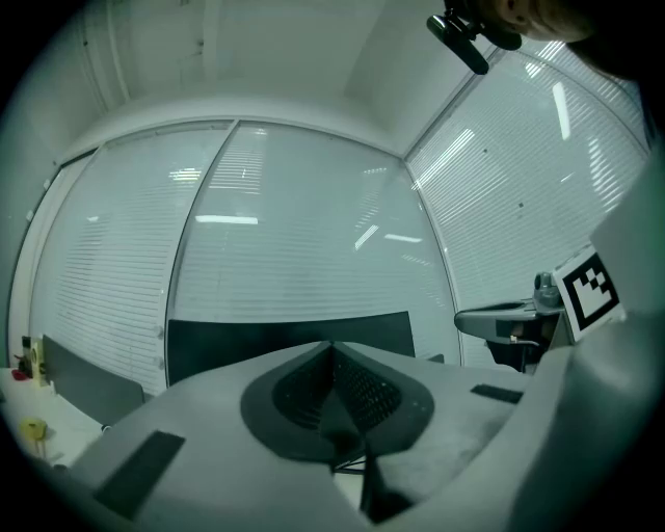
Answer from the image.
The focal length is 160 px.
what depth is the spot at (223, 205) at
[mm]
Depth: 514 mm.
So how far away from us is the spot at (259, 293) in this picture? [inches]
18.2 in from the camera.
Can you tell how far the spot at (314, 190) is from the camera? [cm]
Maybe 66.9 cm.
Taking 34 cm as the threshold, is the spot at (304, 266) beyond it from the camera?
yep
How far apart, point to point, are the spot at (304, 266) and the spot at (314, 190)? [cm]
approx 36.8 cm
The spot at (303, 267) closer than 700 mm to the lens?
yep
